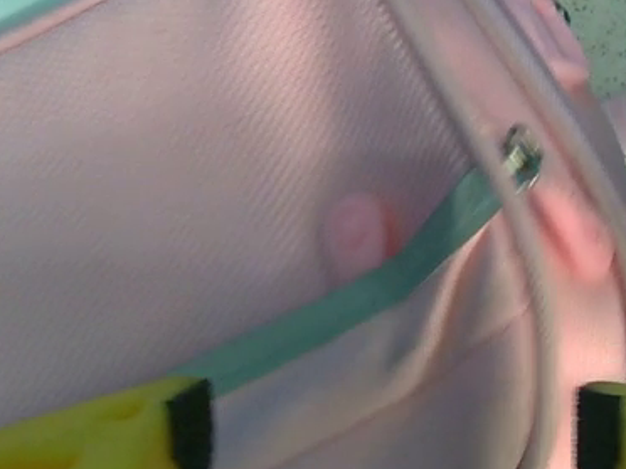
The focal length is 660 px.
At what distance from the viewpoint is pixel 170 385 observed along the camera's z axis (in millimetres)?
91

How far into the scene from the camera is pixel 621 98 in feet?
0.946

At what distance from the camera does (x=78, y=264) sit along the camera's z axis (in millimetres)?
167

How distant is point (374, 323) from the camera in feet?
0.453

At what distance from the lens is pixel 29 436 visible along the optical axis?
0.079m

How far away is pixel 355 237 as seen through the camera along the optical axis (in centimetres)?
14.4

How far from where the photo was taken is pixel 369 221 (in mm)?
144

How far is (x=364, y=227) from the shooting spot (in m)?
0.144

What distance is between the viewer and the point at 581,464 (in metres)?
0.092
